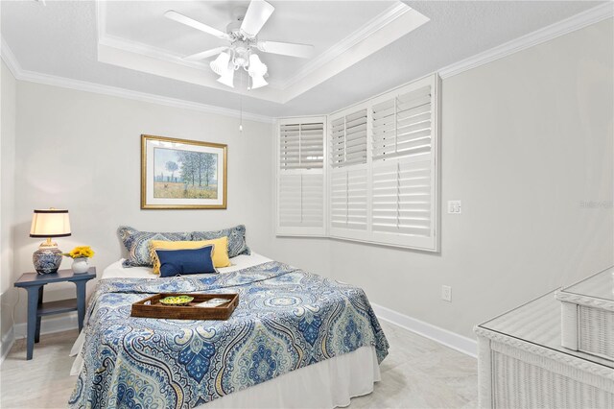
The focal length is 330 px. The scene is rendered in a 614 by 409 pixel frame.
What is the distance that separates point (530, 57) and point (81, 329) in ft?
13.2

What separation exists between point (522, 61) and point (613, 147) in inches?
33.2

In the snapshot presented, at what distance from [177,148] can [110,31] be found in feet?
4.20

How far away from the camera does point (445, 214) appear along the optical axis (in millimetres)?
2857

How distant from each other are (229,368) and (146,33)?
261 centimetres

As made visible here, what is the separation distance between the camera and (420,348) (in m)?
2.75

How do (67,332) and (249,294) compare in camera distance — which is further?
(67,332)

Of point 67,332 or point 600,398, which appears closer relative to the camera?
point 600,398

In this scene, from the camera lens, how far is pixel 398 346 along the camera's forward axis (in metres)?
2.81

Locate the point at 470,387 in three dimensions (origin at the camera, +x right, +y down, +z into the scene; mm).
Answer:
(1075, 1201, 2170)

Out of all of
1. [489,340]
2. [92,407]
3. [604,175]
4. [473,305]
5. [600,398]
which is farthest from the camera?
[473,305]

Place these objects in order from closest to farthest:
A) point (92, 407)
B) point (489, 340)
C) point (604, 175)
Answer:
1. point (489, 340)
2. point (92, 407)
3. point (604, 175)

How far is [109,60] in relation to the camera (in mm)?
2785

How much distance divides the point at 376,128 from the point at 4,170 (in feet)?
10.8

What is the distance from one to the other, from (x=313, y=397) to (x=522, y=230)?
182 cm

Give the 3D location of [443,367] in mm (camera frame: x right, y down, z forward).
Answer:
(1013, 1205, 2445)

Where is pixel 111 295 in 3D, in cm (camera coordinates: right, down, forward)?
(-124, 58, 209)

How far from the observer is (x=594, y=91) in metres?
2.01

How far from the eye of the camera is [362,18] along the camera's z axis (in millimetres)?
2447

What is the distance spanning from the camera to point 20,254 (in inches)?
115

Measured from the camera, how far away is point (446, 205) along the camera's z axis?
112 inches

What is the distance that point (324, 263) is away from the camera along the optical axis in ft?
13.8
